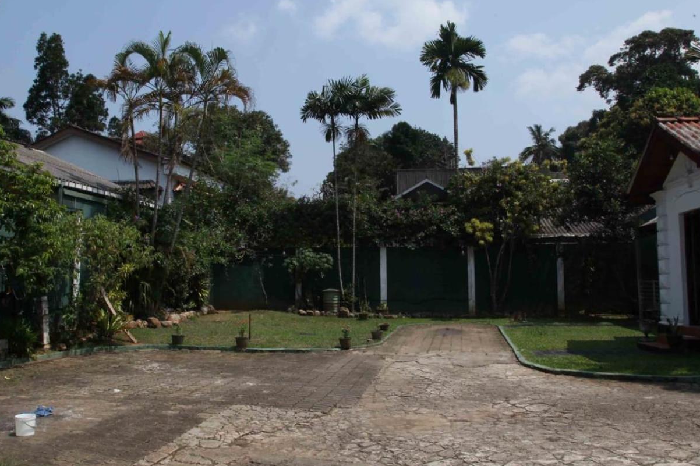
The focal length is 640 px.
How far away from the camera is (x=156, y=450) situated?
566 centimetres

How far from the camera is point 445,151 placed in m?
55.3

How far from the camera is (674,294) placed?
12720mm

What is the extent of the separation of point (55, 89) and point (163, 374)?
3516 cm

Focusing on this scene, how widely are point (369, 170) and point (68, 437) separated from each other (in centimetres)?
3919

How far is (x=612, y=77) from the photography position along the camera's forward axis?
45.2 metres

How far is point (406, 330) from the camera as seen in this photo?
15.6m

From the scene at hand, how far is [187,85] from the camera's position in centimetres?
1514

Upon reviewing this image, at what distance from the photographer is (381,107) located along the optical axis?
728 inches

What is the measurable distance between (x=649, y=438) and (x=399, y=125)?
47.9m

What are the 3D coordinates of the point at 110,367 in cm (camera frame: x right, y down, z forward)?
(-380, 214, 1007)

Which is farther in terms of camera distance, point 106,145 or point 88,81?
point 106,145

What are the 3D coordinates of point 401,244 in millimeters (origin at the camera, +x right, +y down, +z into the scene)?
(1540, 342, 19500)

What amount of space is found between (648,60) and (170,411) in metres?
44.5

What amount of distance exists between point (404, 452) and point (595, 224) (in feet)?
50.4

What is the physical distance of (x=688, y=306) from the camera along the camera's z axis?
12503mm

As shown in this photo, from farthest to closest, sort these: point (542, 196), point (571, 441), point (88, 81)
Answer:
point (542, 196) > point (88, 81) > point (571, 441)

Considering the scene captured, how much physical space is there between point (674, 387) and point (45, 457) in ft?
24.6

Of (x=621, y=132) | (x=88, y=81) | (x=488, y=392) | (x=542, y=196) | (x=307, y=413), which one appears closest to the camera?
(x=307, y=413)

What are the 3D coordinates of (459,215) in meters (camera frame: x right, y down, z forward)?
(3.21, -0.53, 19.12)

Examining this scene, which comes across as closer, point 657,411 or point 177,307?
point 657,411

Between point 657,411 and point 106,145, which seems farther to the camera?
point 106,145

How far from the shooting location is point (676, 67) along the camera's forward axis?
131 ft
